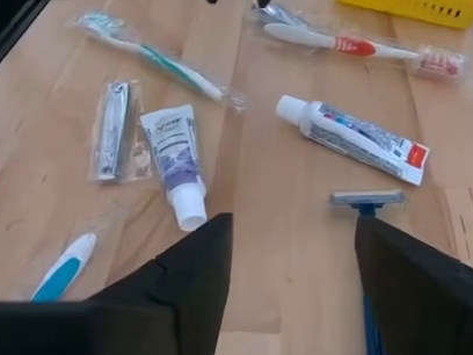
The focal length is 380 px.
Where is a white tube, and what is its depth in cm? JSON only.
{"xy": [346, 133], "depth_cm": 23.7}
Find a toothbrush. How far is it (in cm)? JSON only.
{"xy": [436, 62], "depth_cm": 28.8}
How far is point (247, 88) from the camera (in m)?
0.287
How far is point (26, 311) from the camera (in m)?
0.034
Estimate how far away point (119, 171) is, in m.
0.237
